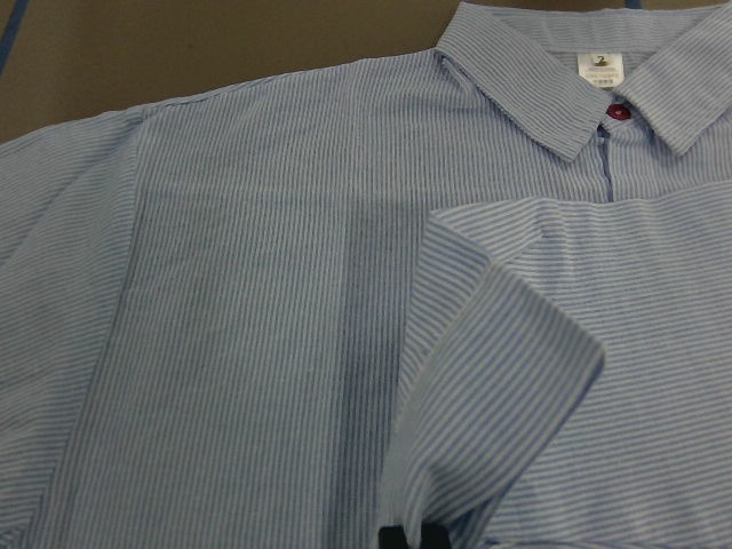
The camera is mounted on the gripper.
range offset pixel (595, 46) behind pixel (71, 270) ... 5.5 centimetres
lens-to-pixel (649, 87) distance ... 29.8 centimetres
pixel (251, 207) distance to camera ... 27.5 centimetres
